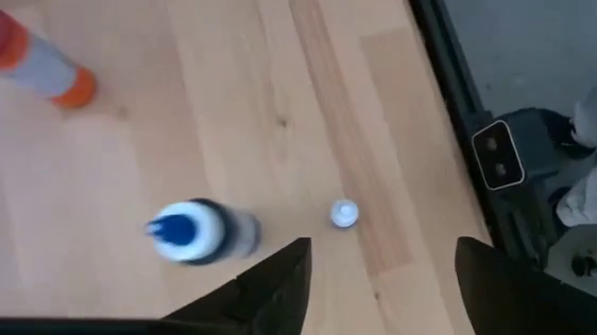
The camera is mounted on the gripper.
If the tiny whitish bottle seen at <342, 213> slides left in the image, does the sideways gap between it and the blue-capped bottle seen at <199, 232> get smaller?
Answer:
yes
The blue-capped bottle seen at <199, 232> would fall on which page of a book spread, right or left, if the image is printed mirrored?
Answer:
right
